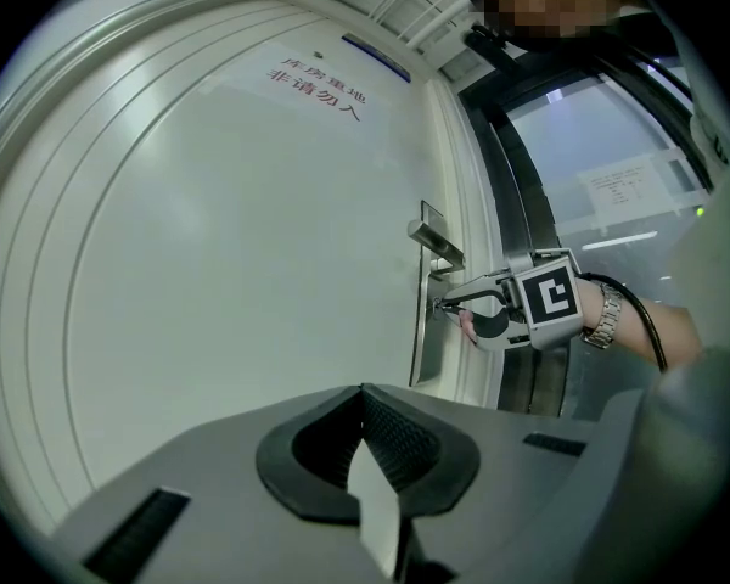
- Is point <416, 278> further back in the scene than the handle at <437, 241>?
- Yes
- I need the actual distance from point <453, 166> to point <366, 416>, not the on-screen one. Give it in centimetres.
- 53.6 centimetres
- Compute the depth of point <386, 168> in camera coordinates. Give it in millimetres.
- 284 millimetres
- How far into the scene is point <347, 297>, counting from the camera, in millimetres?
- 217 millimetres
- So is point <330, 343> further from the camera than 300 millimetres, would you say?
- No
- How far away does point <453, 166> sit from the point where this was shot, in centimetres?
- 38.7 centimetres
